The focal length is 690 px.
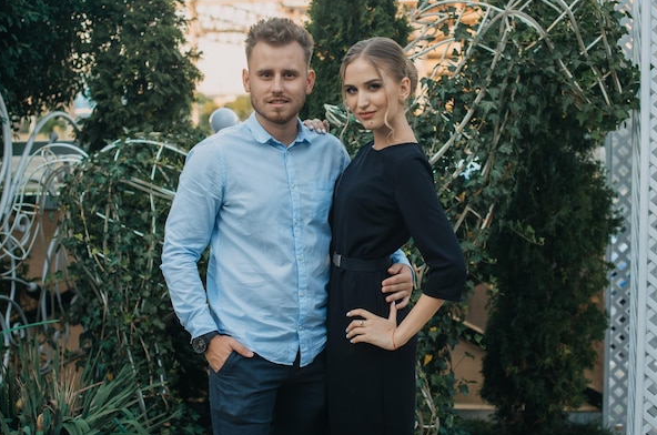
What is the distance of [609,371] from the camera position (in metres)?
4.60

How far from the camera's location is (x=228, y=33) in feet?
74.9

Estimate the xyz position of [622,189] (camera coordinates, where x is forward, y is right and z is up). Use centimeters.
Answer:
(474, 202, 19)

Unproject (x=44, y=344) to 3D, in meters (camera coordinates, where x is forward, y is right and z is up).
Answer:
(4.28, -1.75, -0.79)

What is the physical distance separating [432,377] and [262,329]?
1.52 meters

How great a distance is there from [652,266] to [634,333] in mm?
323

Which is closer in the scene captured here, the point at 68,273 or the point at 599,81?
the point at 599,81

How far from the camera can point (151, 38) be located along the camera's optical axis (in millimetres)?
4815

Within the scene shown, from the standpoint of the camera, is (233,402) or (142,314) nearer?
(233,402)

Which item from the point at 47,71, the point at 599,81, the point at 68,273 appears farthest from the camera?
the point at 47,71

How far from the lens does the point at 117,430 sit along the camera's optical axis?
278 cm

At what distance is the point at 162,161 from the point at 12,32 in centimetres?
195

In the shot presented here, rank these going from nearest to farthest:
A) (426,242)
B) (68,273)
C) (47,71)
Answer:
(426,242), (68,273), (47,71)

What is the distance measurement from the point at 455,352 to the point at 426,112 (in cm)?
312

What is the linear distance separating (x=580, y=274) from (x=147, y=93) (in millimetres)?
3192

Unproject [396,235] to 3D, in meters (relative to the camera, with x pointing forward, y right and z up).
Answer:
(1.91, 0.19, -0.05)

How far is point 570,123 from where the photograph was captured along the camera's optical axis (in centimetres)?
392

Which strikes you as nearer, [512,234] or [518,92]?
[518,92]

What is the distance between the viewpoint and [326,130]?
2340mm

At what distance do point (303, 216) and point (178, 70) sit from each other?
333cm

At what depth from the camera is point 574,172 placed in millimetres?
4063

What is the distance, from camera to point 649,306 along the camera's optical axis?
3.12 metres

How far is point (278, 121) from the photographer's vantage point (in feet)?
6.60
